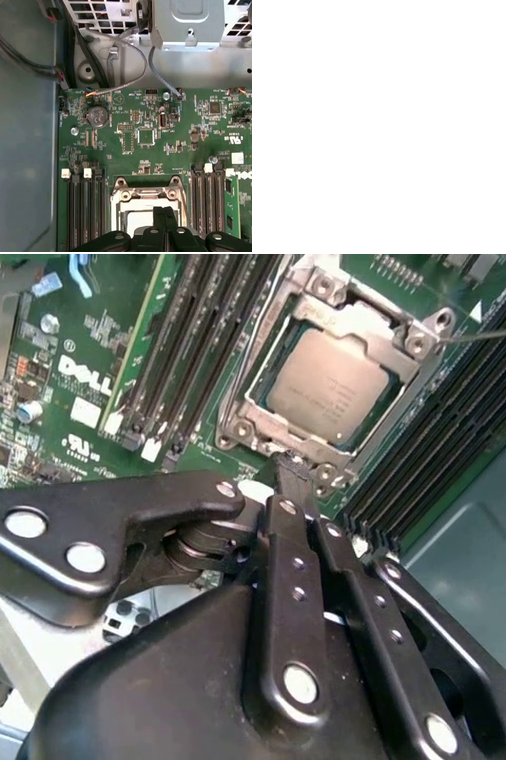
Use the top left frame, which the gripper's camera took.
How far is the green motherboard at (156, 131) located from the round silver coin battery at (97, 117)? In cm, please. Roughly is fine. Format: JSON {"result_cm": 6}
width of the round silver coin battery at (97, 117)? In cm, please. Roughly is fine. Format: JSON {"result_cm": 2}
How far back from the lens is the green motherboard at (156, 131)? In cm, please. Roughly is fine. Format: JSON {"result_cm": 22}
